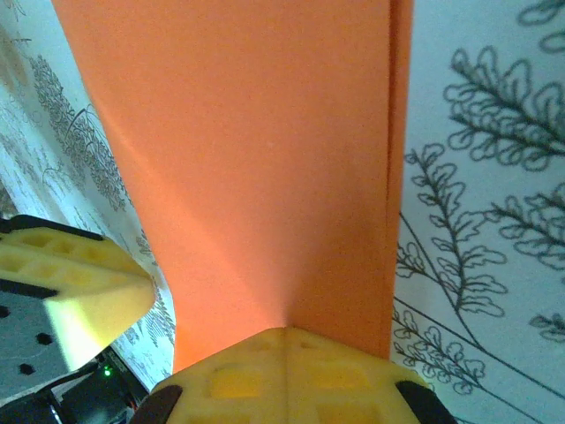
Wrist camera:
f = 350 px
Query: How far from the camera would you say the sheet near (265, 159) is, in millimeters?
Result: About 68 mm
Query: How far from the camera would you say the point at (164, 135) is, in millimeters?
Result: About 91 mm
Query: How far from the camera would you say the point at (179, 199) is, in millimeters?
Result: About 101 mm
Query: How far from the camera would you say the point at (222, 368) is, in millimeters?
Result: About 69 mm
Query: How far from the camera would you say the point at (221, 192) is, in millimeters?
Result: About 84 mm
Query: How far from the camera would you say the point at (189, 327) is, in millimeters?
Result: About 147 mm
